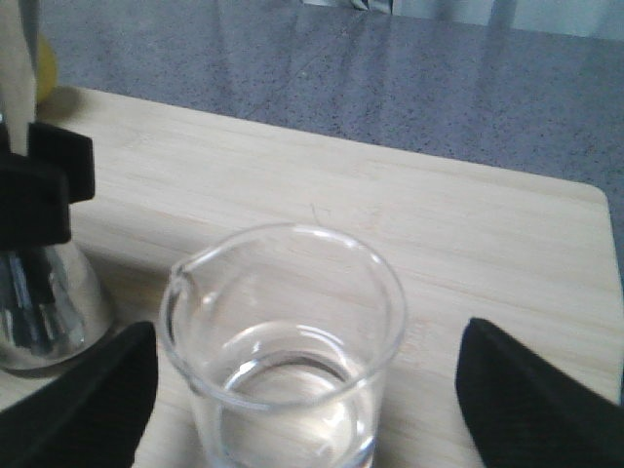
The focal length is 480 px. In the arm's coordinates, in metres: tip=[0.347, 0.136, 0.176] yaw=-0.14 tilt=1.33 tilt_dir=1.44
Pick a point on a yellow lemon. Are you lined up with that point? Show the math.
Yellow lemon: at (46, 60)
Where the gripper would land, going straight down: (322, 425)
Gap right in the picture ≈ -0.150 m
Gap up in the picture ≈ 0.202 m
Picture right, in the arm's axes = (cos(yaw), sin(yaw)) = (cos(-0.14), sin(-0.14)) = (0.990, -0.140)
Picture up, in the arm's axes = (-sin(yaw), cos(yaw)) = (0.140, 0.990)
Move = gap right · picture right + gap up · picture up = -0.150 · (0.990, -0.140) + 0.202 · (0.140, 0.990) = (-0.120, 0.221) m
Goal = tip + move = (0.347, 0.136) + (-0.120, 0.221) = (0.227, 0.357) m
Length of the move = √((-0.120)² + 0.221²) = 0.251 m
Lined up (within 0.02 m)? 0.251 ≥ 0.02, so no
